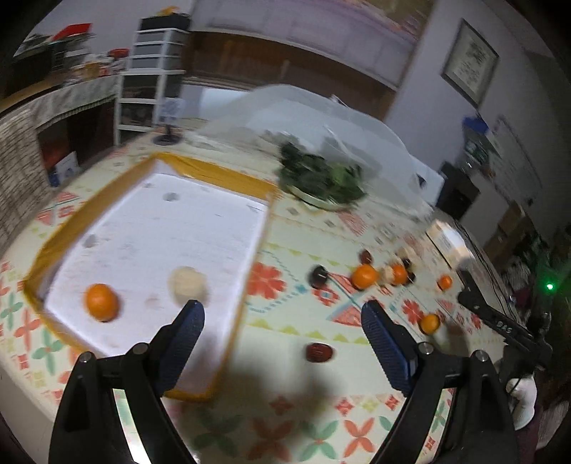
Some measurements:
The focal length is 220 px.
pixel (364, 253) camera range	13in
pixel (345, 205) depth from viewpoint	17in
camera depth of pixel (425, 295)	13in
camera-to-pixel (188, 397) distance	4in
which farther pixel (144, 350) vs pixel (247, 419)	pixel (247, 419)
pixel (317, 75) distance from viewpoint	46in
